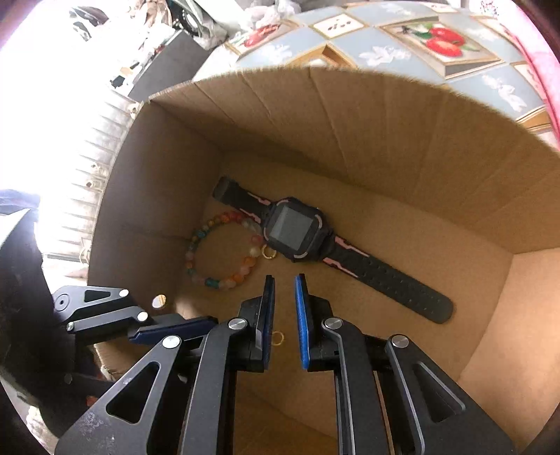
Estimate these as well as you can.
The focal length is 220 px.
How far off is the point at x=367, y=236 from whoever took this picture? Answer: 15.1 cm
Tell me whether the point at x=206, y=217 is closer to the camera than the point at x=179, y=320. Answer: No
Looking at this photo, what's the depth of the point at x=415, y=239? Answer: 13.5 cm
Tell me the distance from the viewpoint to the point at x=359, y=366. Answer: 5.4 cm
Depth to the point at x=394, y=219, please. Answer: 14.4 cm
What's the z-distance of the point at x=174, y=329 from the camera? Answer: 9.0 cm
